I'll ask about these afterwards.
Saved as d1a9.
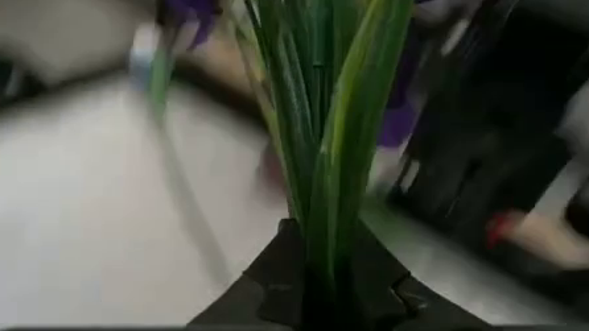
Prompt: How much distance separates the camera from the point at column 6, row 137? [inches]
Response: It's about 14.1 inches away.

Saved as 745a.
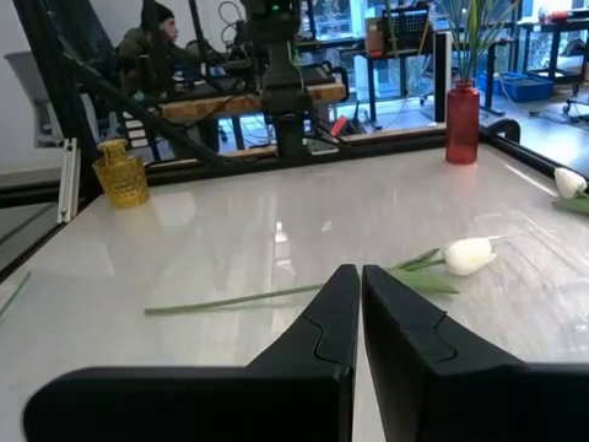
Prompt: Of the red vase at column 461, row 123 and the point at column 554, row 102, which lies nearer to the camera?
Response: The red vase at column 461, row 123 sits closer.

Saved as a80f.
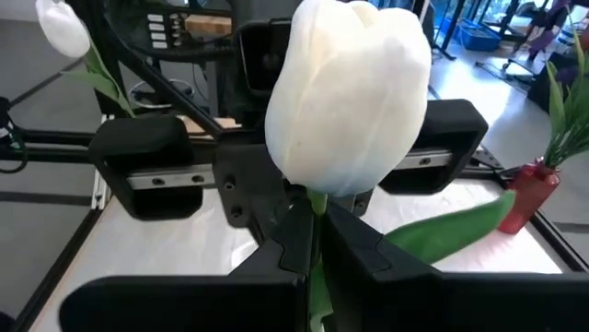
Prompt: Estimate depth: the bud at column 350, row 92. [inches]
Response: 3.1 inches, roughly.

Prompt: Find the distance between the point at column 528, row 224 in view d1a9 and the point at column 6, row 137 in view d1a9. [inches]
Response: Somewhere around 21.2 inches.

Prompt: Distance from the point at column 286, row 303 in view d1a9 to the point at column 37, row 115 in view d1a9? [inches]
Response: The distance is about 16.4 inches.

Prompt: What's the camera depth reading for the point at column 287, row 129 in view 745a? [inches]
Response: The point at column 287, row 129 in view 745a sits about 28.4 inches away.

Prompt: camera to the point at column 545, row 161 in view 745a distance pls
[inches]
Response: Depth: 21.9 inches.

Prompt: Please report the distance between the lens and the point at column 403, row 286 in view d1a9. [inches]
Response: The camera is 2.8 inches from the point at column 403, row 286 in view d1a9.

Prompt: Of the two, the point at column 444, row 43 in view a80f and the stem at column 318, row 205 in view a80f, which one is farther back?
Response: The point at column 444, row 43 in view a80f sits farther back.

